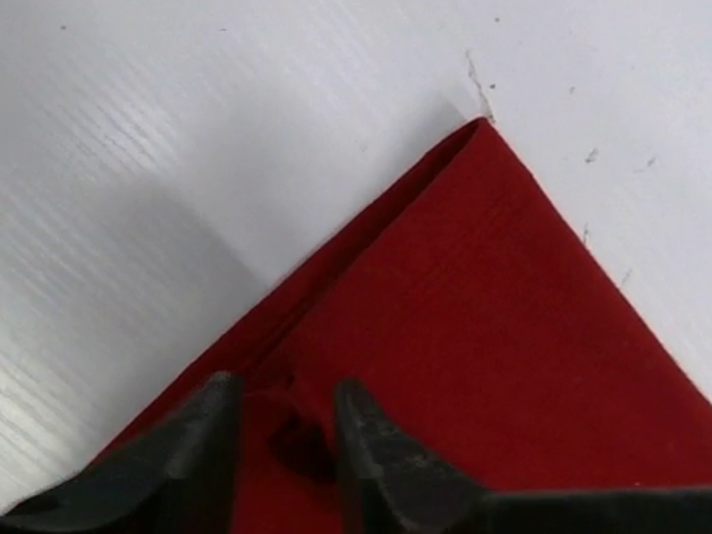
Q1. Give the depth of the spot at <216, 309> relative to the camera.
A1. It's about 174 mm away.

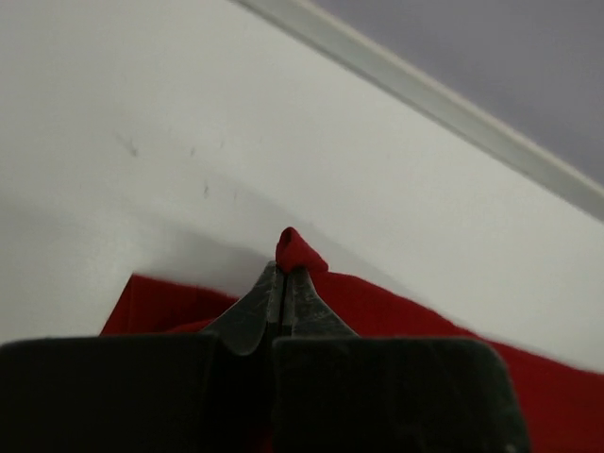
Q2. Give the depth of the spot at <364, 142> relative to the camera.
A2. It's about 287 mm away.

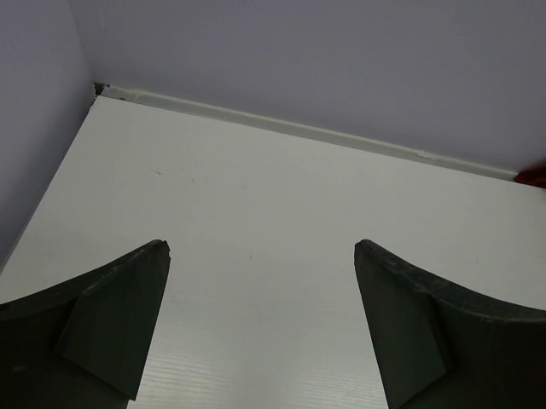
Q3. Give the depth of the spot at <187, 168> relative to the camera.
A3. It's about 506 mm away.

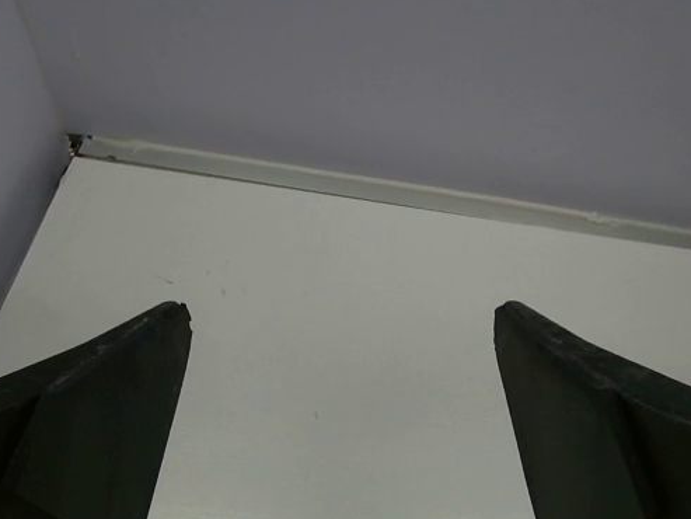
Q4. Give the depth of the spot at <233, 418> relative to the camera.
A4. It's about 456 mm away.

